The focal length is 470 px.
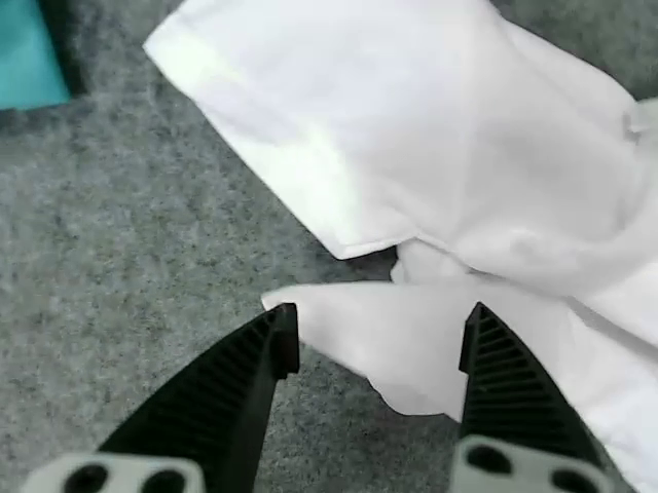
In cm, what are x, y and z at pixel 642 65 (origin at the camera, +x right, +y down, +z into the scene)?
(13.1, -7.1, 18.8)

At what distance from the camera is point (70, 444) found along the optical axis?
0.203 metres

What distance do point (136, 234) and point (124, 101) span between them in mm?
50

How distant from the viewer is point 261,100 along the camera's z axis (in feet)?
0.568

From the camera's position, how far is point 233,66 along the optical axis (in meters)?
0.170

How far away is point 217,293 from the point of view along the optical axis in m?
0.193

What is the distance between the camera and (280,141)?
180 mm

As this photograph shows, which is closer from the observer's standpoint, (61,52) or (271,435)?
(61,52)

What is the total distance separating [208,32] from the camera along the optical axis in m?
0.168

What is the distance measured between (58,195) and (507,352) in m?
0.163

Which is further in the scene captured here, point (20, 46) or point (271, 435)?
point (271, 435)

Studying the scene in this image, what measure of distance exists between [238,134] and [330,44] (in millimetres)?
47

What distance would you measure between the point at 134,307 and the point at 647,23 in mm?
235

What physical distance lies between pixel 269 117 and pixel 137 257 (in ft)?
0.249

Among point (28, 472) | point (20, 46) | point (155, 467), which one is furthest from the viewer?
point (28, 472)

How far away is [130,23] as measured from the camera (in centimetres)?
16.6

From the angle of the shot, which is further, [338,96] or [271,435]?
[271,435]

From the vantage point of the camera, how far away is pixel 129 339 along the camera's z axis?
194 mm

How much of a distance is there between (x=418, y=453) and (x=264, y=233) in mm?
130

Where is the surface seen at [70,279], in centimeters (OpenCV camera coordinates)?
(-9.7, 1.6, 18.6)

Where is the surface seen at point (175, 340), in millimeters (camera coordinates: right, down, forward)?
(-59, 42, 197)

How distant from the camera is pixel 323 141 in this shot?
17.8 centimetres

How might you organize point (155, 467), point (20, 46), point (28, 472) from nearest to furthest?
point (155, 467) < point (20, 46) < point (28, 472)
